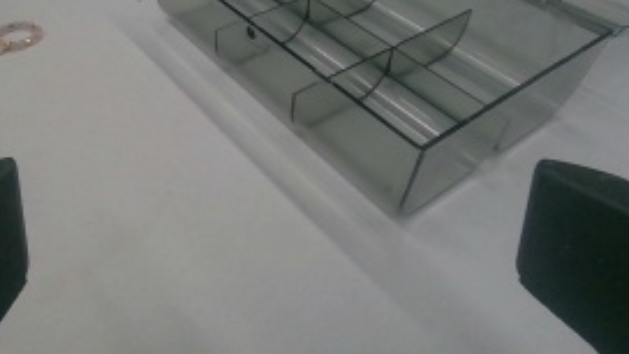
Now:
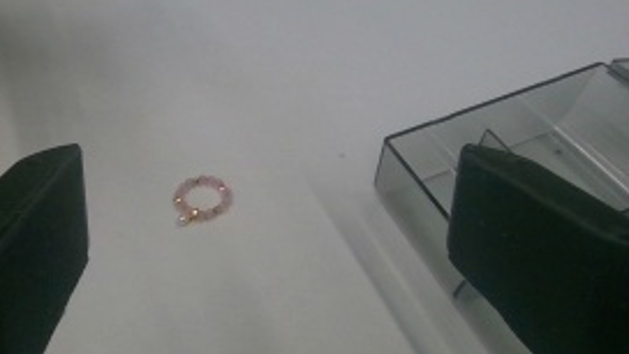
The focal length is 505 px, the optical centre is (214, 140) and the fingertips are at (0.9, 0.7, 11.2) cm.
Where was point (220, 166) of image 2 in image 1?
[32, 15]
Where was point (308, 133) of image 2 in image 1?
out of view
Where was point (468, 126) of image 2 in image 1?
out of view
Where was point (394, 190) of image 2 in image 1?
[182, 11]
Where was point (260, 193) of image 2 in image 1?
[67, 28]
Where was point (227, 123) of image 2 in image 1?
out of view
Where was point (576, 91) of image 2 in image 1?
out of view
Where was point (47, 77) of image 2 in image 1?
out of view
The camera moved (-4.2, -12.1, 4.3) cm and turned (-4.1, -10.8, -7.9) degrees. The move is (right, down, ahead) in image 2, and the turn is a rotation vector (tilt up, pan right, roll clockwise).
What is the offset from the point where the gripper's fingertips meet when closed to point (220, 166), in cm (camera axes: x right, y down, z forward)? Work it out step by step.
Same point in image 1: (32, 15)
Lens distortion: small
Corrected for the turn = (32, 15) rotated by (4.1, 10.8, 7.9) degrees = (151, -35)
Disparity in y = -35 - 166 = -201 px
Pixels from centre = -35 - 140 = -175 px
Depth = (focal length × move down - pixels from centre × move ahead) / disparity = (505 × (-12.1) - (-175) × 4.3) / (-201) = (-6110.5 - (-752.5)) / (-201) = -5358 / (-201) = 26.7 cm
Right of the camera = (x - centre x) × depth / focal length = (220 - 214) × 26.7 / 505 = 0.3 cm
Down from the camera = (y - centre y) × depth / focal length = (166 - 140) × 26.7 / 505 = 1.4 cm
From the fingertips = (right, down, depth) - fingertips = (0.3, 1.4, 26.7) - (0.9, 0.7, 11.2) = (-0.6, 0.7, 15.5) cm
Would the fingertips close on that exact spot? no
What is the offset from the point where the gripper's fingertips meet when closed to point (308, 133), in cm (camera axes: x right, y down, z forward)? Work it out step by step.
Same point in image 1: out of view, so can't triangulate
Depth by eye ≈ 28.1 cm
Right of the camera = (x - centre x) × depth / focal length = (308 - 214) × 28.1 / 505 = 5.2 cm
Down from the camera = (y - centre y) × depth / focal length = (133 - 140) × 28.1 / 505 = -0.4 cm
From the fingertips = (right, down, depth) - fingertips = (5.2, -0.4, 28.1) - (0.9, 0.7, 11.2) = (4.3, -1.1, 16.9) cm
Would the fingertips close on that exact spot? no
